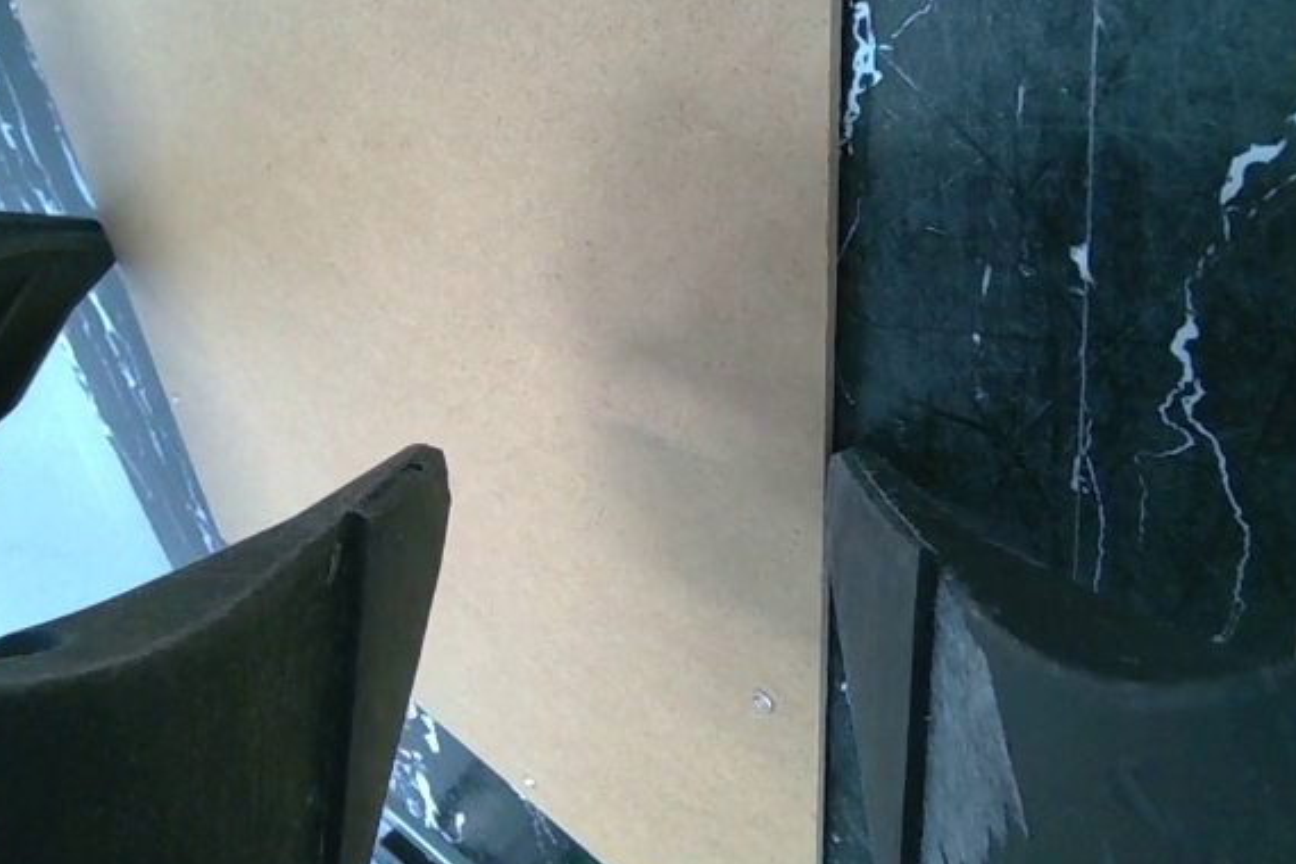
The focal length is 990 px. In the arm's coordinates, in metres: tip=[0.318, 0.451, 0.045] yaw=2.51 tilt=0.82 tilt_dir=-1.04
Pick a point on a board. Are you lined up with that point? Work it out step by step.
Board: pixel (435, 30)
Spot straight below the gripper: (728, 406)
Gap right in the image: about -0.067 m
Gap up in the image: about 0.050 m
Image right, in the arm's axes = (cos(yaw), sin(yaw)) = (cos(2.51), sin(2.51)) = (-0.807, 0.590)
Image up, in the arm's axes = (-sin(yaw), cos(yaw)) = (-0.590, -0.807)
Move = gap right * image right + gap up * image up = -0.067 * (-0.807, 0.590) + 0.050 * (-0.590, -0.807) = (0.025, -0.080) m
Goal = tip + move = (0.318, 0.451) + (0.025, -0.080) = (0.343, 0.371) m
Distance to move = sqrt(0.025^2 + (-0.080)^2) = 0.084 m
Lined up (within 0.02 m)? 0.084 >= 0.02, so no
